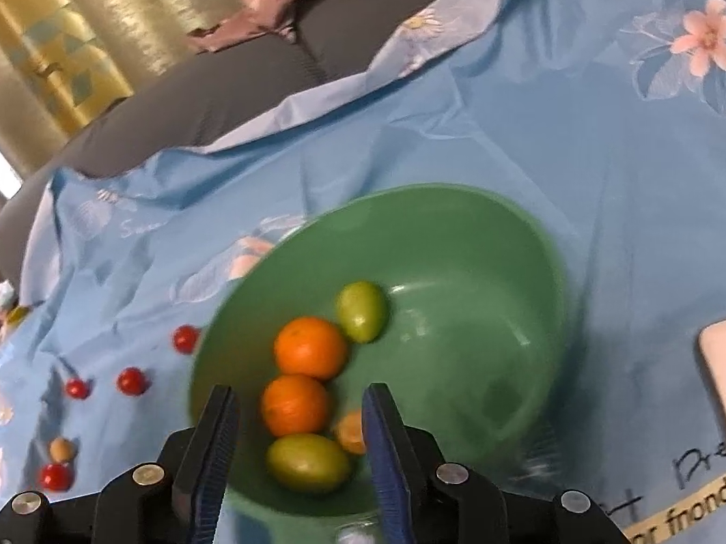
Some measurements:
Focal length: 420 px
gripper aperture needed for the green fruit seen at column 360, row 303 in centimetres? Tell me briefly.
Around 3.5 centimeters, I'd say.
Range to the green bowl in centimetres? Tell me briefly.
Looks like 23.3 centimeters.
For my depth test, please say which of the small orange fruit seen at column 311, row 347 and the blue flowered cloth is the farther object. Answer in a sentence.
The blue flowered cloth is further away.
